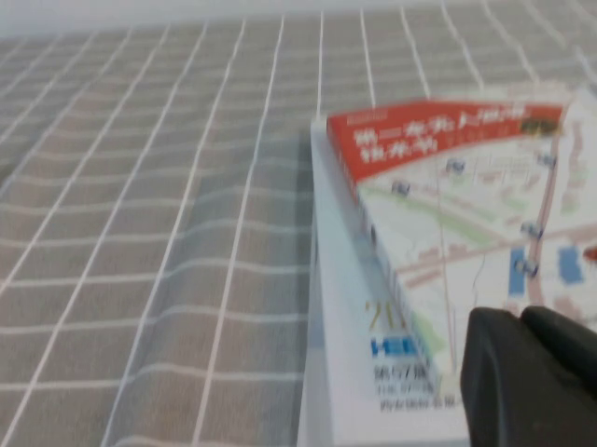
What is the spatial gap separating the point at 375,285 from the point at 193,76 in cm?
36.7

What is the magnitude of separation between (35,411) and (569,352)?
260mm

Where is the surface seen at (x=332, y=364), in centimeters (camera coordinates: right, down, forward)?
(1.8, 6.1, 25.6)

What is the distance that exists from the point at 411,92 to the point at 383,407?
1.069ft

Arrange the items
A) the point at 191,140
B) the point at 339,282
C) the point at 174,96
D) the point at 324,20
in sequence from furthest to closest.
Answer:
the point at 324,20 → the point at 174,96 → the point at 191,140 → the point at 339,282

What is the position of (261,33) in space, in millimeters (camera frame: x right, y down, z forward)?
(-36, -226, 650)

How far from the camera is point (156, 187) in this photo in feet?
1.366

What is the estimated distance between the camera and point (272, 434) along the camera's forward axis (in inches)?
9.77

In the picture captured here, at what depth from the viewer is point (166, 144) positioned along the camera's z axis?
1.531 ft

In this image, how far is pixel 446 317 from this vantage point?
0.815 ft

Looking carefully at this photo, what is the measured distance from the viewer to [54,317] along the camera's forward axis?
32.3 cm

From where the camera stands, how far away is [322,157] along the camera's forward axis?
0.396 metres

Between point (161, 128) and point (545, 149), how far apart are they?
12.07 inches

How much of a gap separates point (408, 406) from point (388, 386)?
1.2cm

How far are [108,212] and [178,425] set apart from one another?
0.627 ft

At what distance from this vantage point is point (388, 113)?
1.311 ft

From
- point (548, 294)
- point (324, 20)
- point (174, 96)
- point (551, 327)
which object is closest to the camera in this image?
point (551, 327)

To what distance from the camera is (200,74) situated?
0.575m

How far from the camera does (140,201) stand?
1.328 feet

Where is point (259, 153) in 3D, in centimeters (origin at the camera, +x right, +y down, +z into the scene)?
(-2.5, -6.0, 43.3)

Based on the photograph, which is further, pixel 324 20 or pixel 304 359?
pixel 324 20

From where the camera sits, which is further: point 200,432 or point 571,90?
point 571,90

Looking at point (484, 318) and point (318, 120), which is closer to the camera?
point (484, 318)
